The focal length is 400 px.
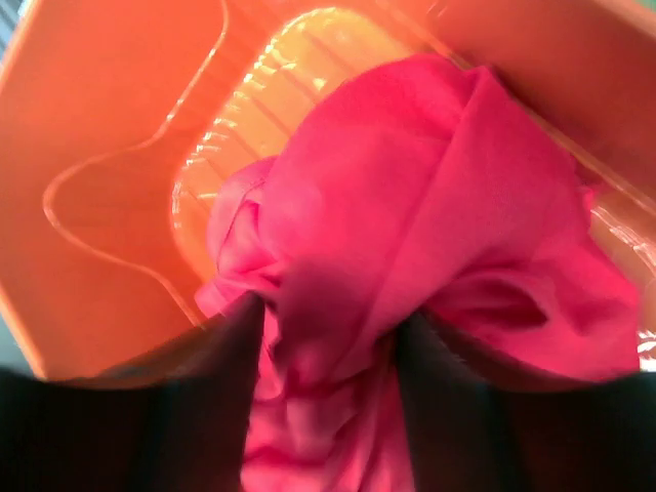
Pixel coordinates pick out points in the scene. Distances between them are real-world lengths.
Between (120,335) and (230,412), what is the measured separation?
18.0 centimetres

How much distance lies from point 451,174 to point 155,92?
0.798 feet

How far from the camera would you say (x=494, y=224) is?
0.448 ft

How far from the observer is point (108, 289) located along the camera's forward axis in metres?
0.270

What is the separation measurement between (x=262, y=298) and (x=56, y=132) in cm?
22.1

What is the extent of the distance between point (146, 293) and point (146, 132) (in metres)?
0.123

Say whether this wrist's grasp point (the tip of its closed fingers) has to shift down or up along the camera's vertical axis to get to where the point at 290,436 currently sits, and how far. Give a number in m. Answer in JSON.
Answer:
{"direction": "down", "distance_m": 0.044}

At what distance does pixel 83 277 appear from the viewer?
263 mm

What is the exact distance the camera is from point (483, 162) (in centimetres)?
13.7

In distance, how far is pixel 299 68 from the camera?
0.306 m

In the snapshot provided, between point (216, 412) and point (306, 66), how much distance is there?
0.275 m

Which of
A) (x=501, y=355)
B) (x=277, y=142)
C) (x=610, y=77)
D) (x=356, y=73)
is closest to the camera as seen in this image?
(x=501, y=355)

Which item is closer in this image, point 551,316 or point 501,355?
point 501,355

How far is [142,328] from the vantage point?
0.270 meters

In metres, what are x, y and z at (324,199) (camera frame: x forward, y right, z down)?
(0.126, -0.002, -0.016)

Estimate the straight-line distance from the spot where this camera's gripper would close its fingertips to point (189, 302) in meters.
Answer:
0.199

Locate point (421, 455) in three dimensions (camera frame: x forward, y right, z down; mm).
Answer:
(111, 26, 57)

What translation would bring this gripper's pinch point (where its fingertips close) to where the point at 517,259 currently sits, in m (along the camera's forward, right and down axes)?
(0.000, 0.072, -0.014)

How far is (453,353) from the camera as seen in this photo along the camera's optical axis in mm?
86

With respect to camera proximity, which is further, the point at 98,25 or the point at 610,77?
the point at 98,25

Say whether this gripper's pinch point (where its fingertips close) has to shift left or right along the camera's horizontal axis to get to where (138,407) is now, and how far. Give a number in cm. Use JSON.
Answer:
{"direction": "left", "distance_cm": 2.7}

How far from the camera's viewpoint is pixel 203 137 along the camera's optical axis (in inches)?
13.42

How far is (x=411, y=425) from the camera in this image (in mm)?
121

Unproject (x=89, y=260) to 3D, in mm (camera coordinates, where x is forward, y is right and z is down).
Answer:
(274, -166, 7)

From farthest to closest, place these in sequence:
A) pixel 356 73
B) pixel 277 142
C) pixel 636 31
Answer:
1. pixel 277 142
2. pixel 356 73
3. pixel 636 31

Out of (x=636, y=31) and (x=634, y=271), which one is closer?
(x=636, y=31)

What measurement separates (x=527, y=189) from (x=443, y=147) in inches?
1.47
